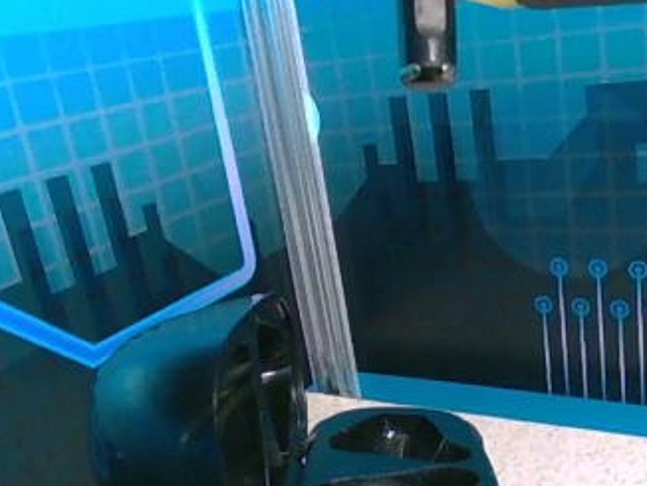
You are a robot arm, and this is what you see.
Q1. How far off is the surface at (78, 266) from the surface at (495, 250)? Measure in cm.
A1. That's roughly 37.9 centimeters.

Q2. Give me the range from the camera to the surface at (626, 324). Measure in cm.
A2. It's roughly 69.0 centimeters from the lens.

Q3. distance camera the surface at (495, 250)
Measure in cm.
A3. It's about 74.4 centimeters away.

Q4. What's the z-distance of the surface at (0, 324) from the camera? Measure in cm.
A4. About 58.0 centimeters from the camera.

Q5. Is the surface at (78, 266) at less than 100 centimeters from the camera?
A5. Yes

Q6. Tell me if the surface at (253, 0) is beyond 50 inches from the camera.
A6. No

